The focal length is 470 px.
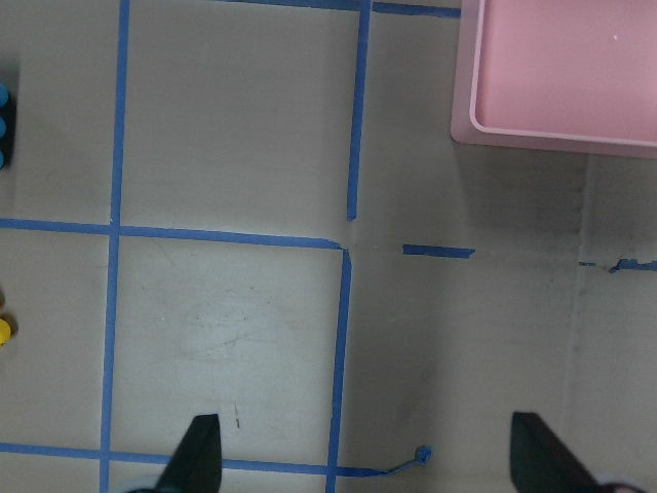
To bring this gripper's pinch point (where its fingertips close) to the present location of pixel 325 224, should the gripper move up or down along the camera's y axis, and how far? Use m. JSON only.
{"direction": "up", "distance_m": 0.080}

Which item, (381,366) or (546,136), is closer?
(546,136)

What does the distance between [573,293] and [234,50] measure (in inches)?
16.75

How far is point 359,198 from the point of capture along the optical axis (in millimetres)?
486

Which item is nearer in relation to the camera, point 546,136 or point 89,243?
point 546,136

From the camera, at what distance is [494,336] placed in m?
0.49

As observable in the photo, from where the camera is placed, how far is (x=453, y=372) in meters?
0.50

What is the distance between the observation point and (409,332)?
1.624 feet

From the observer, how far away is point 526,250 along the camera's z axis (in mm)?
489

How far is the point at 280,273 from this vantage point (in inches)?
19.33

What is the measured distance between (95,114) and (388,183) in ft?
1.00

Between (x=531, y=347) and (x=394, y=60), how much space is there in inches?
12.89

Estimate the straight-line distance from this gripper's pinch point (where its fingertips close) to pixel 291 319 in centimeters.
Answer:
33.9

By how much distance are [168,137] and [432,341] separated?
0.34m

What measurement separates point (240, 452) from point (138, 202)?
283 mm

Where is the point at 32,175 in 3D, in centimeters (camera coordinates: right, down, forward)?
(-30.7, -7.2, 48.3)

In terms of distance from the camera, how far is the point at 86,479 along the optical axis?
507mm

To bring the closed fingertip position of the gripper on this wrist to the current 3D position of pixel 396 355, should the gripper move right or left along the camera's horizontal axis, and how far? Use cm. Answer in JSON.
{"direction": "right", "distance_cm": 5.5}

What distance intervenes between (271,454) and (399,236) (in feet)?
0.88

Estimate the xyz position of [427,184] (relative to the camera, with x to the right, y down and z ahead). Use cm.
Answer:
(9.6, -6.3, 48.5)

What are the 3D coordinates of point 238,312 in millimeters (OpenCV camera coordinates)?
(-98, 70, 494)

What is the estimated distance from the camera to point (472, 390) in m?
0.50

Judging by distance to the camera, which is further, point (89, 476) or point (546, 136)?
point (89, 476)

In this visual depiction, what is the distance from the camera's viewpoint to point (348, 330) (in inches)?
19.48

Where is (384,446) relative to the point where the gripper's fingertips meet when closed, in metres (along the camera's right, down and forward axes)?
(0.043, 0.154, 0.343)
